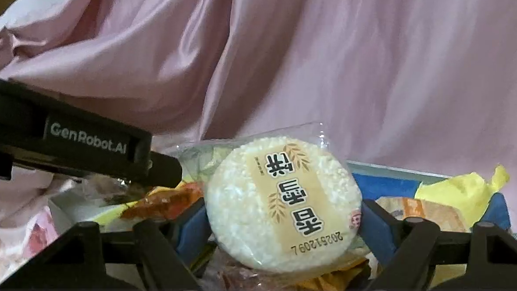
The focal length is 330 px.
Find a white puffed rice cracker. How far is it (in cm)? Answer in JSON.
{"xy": [282, 204], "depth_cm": 12.3}
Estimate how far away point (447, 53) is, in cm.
36.0
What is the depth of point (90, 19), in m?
0.471
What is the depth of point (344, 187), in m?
0.132
